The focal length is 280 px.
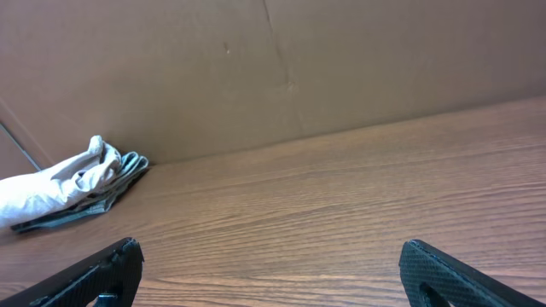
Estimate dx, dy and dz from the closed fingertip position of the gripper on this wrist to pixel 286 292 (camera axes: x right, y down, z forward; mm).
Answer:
(17, 117, 204)

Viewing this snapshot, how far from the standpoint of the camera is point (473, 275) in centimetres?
6.5

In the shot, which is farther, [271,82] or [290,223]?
[271,82]

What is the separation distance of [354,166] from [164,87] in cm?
46.0

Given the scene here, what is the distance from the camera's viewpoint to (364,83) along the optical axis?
559 millimetres

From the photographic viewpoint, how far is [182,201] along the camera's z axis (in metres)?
0.548

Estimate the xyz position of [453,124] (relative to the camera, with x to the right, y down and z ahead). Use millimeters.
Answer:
(337, -51, 505)

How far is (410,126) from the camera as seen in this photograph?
21.53 inches

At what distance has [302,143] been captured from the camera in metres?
0.621

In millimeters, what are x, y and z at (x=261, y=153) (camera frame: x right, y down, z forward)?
(-21, 1, 645)

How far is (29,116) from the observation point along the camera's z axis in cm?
76.7

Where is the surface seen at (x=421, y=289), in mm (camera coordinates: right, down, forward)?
(46, 41, 83)

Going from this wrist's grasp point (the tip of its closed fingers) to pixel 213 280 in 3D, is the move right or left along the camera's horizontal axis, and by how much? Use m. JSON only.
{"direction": "left", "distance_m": 0.071}

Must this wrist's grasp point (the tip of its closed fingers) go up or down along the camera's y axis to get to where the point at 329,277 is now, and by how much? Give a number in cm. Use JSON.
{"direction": "down", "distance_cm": 10.1}

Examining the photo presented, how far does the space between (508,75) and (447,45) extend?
0.432ft

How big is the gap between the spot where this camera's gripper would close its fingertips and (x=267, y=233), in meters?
0.308

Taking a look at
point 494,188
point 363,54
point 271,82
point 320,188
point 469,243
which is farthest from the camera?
point 271,82

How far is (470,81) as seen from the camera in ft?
1.718

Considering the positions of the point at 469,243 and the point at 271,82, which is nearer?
the point at 469,243

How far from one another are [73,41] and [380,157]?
699 mm

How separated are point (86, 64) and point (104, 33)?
0.101m

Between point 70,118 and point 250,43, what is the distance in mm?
550

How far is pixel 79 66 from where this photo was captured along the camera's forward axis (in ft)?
2.135

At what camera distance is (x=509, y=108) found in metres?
0.496

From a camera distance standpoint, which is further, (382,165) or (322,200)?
(382,165)

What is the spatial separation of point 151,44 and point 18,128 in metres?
0.548

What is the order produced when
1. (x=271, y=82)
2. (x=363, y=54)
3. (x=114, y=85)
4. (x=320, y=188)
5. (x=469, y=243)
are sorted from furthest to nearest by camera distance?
(x=114, y=85), (x=271, y=82), (x=363, y=54), (x=320, y=188), (x=469, y=243)
